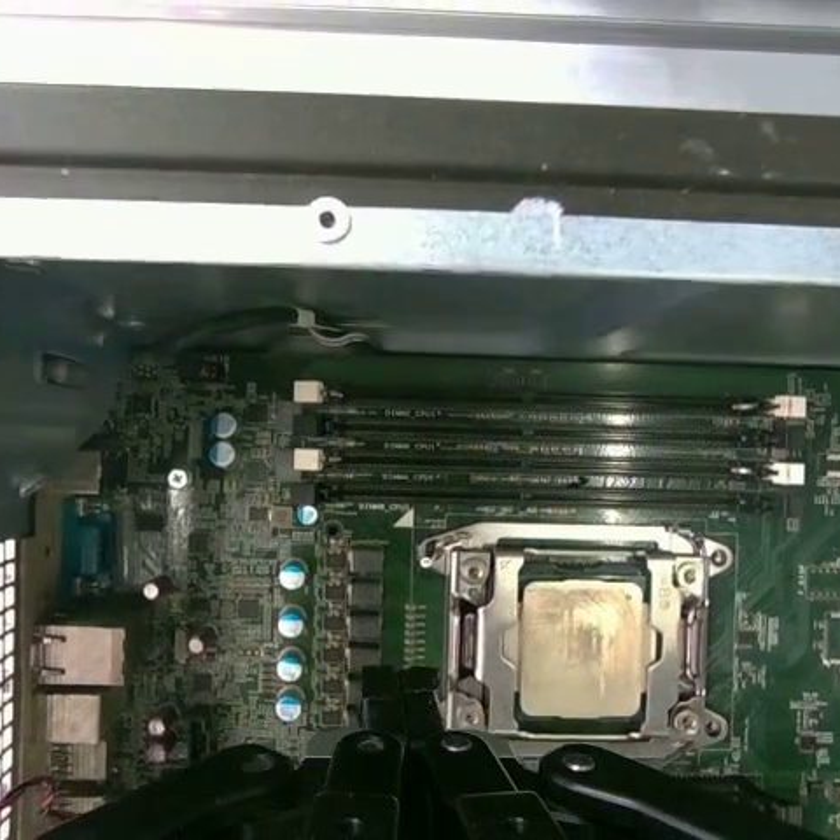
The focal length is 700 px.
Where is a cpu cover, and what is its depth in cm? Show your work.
Position in the image: (492, 651)
Edges: (446, 637), (705, 644)
Apparent span = sqrt((705 - 446)**2 + (644 - 637)**2) = 259 px
Physical span ~ 8.3 cm
Distance from the camera = focal length * physical span / apparent span = 700 * 8.3 / 259 = 22.4 cm
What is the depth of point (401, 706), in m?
0.14
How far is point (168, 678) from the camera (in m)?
0.22
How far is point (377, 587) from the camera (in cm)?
21.7
